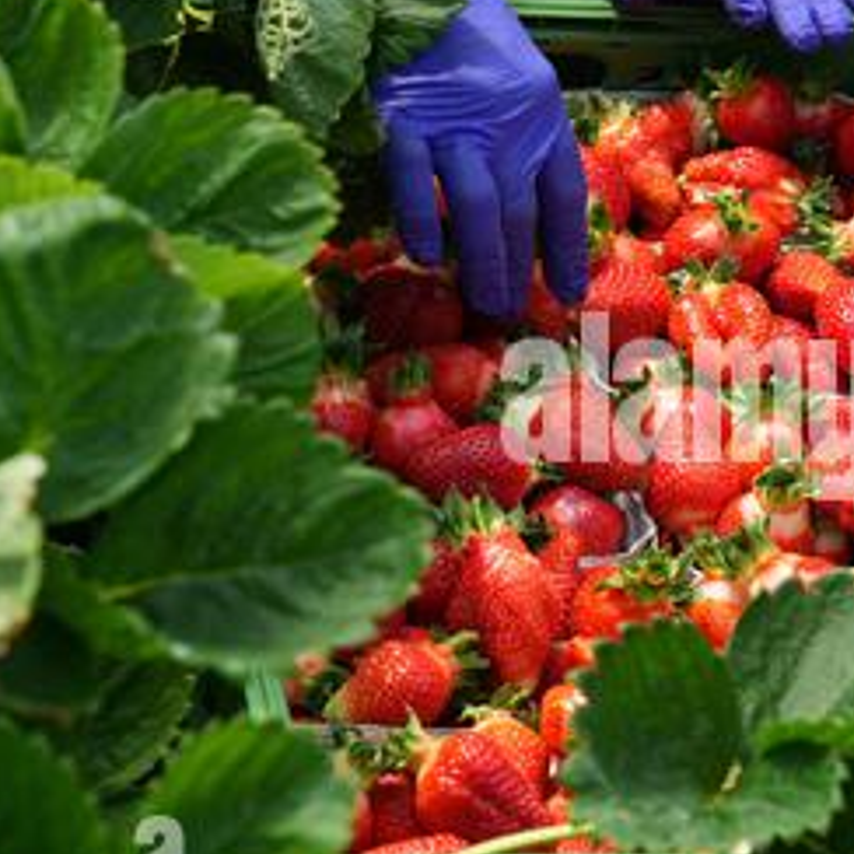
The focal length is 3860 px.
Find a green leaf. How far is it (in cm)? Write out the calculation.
Position in the image: (260, 544)
Endpoints: (92, 558), (425, 530)
Size in the image = sqrt((425 - 92)^2 + (558 - 530)^2) = 334 px
True size: about 8.6 cm
Distance = focal length * true size / size in the image = 3860 * 8.6 / 334 = 99.4 cm
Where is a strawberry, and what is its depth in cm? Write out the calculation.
Position in the image: (509, 603)
Endpoints: (491, 526), (530, 684)
Size in the image = sqrt((530 - 491)^2 + (684 - 526)^2) = 163 px
True size: about 6.1 cm
Distance = focal length * true size / size in the image = 3860 * 6.1 / 163 = 144.5 cm
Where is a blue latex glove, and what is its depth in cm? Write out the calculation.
Position in the image: (488, 159)
Endpoints: (456, 19), (523, 313)
Size in the image = sqrt((523 - 456)^2 + (313 - 19)^2) = 302 px
True size: about 12.3 cm
Distance = focal length * true size / size in the image = 3860 * 12.3 / 302 = 157.2 cm
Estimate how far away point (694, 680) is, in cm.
106.6
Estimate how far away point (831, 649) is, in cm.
107.9
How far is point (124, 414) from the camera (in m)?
0.970
